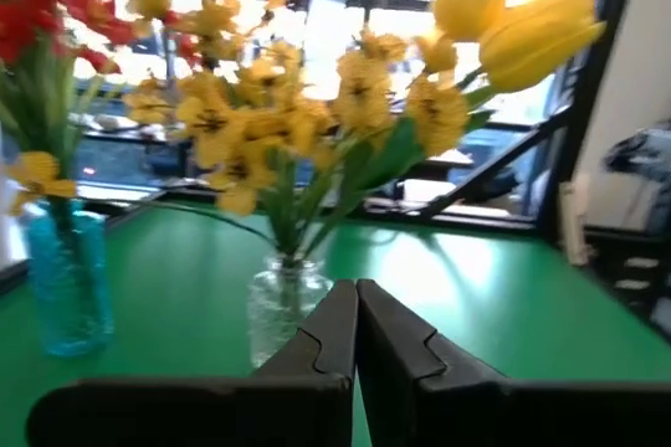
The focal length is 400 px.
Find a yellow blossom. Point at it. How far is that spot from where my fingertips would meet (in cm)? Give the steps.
Where the fingertips would meet: pixel (356, 299), depth: about 11.0 cm
Yellow blossom: pixel (435, 107), depth: about 17.4 cm
Forward = object depth - fingertip depth = 17.4 - 11.0 = 6.4 cm
Right of the fingertips: about 4.0 cm
Down from the fingertips: about -7.2 cm
Total distance = sqrt(forward^2 + right^2 + down^2) = sqrt(6.4^2 + 4.0^2 + (-7.2)^2) = 10.4 cm
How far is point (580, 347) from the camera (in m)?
0.428
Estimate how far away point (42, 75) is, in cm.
25.0
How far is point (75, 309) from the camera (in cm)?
34.0
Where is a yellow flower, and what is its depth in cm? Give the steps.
Pixel: (35, 169)
Opposite edges: (27, 153), (41, 196)
Size in the image = sqrt((41 - 27)^2 + (196 - 153)^2) = 45 px
Actual size: about 2.1 cm
Depth = focal length * actual size / size in the image = 400 * 2.1 / 45 = 18.7 cm
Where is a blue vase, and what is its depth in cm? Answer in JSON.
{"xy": [65, 252], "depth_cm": 31.9}
